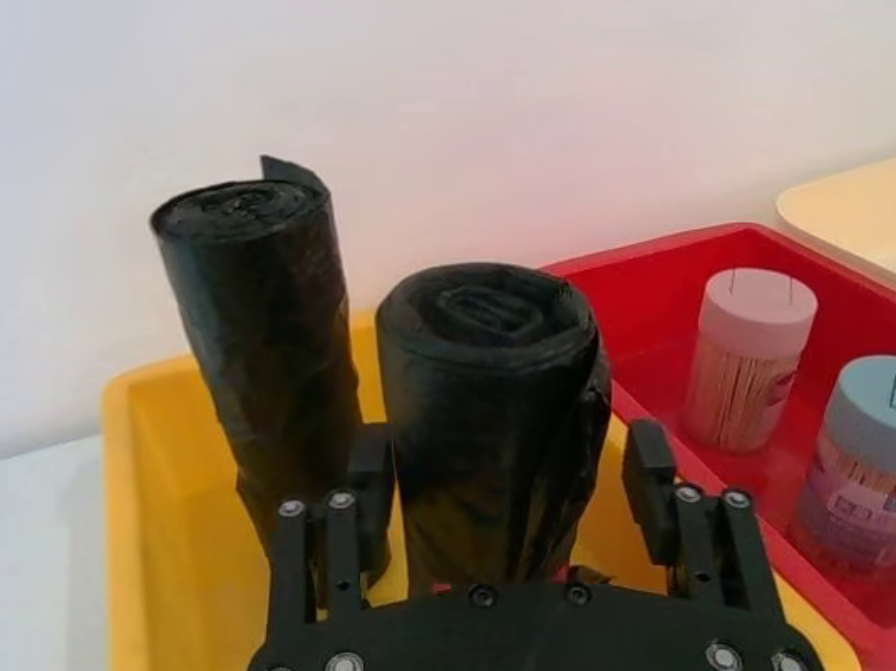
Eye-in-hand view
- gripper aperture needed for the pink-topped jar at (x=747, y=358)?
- around 0.054 metres
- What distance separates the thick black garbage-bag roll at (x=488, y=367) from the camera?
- around 0.142 metres
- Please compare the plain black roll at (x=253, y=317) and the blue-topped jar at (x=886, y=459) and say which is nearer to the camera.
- the plain black roll
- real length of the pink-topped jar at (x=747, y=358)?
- around 0.101 metres
